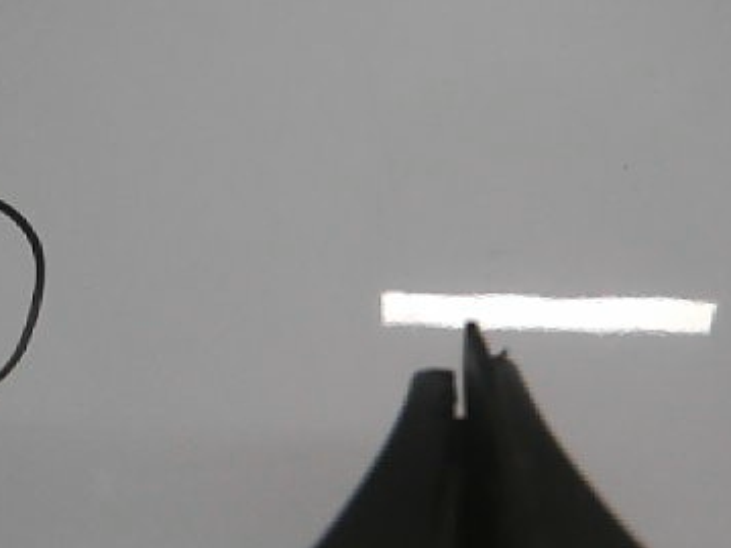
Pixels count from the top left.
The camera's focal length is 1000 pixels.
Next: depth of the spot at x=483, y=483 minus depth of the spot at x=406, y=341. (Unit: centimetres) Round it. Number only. -25
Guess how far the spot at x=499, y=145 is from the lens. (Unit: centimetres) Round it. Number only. 34
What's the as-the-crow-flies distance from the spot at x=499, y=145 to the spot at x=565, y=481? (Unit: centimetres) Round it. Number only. 26
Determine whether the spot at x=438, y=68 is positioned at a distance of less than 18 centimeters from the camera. No
